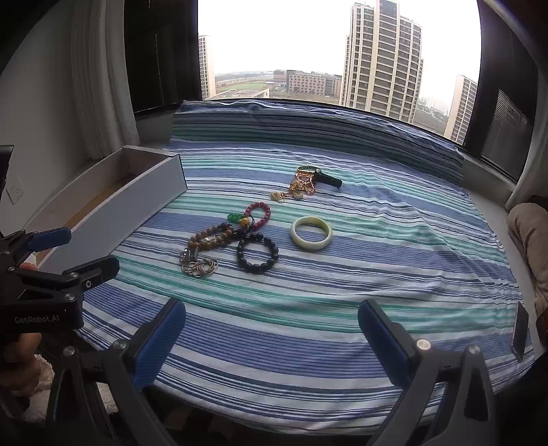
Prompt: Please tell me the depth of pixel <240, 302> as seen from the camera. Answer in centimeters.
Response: Maybe 29.0cm.

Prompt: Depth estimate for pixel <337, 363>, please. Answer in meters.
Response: 0.225m.

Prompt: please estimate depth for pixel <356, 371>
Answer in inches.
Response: Depth: 8.5in.

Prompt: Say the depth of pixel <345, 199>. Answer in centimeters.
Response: I'd estimate 46.7cm.

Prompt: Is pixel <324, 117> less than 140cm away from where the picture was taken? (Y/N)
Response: Y

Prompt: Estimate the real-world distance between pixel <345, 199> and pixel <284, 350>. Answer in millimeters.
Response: ~359mm

